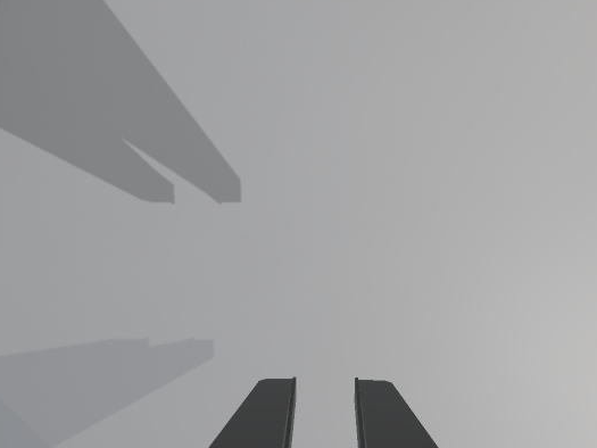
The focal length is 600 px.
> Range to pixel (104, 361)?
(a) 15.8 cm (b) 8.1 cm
(a) 15.8 cm
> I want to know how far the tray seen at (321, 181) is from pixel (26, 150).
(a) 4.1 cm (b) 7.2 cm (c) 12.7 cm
(b) 7.2 cm
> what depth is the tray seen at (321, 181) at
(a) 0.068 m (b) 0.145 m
(b) 0.145 m
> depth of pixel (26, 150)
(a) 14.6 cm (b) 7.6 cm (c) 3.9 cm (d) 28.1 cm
(a) 14.6 cm
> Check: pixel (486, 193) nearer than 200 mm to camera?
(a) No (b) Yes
(b) Yes
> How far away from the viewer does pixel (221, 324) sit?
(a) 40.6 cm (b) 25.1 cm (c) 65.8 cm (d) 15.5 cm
(d) 15.5 cm
